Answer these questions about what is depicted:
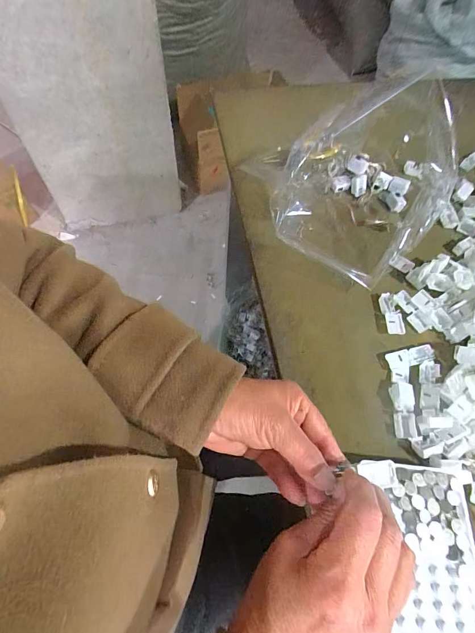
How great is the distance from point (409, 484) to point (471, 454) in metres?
0.09

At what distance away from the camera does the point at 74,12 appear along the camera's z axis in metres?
0.71

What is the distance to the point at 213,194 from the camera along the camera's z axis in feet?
4.47

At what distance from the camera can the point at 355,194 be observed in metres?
0.49

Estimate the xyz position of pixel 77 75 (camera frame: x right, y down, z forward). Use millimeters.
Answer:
(-384, -578, 808)

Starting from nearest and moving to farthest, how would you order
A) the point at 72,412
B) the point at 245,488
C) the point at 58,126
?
the point at 72,412
the point at 245,488
the point at 58,126

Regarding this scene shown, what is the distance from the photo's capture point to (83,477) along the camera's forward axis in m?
0.18

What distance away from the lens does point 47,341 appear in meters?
0.21

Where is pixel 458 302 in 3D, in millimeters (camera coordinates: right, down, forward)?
(271, -18, 413)

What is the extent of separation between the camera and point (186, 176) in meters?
1.33

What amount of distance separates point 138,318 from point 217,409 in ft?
0.32

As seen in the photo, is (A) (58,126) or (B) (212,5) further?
(B) (212,5)

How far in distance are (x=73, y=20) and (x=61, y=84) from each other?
0.463 feet

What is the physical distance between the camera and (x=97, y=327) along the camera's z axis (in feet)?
0.84

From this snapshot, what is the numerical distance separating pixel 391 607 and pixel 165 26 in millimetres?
1505

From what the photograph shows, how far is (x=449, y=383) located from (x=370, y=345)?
0.280 feet

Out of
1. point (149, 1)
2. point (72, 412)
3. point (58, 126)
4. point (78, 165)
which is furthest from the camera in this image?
point (78, 165)

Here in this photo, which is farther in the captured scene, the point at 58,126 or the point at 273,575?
the point at 58,126

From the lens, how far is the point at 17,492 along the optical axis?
155 millimetres

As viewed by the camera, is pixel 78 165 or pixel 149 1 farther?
pixel 78 165

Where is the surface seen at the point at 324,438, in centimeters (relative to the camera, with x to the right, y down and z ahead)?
(7.0, 9.9, 27.2)

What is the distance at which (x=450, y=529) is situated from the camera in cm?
28.6

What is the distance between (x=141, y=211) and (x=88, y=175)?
0.21 m
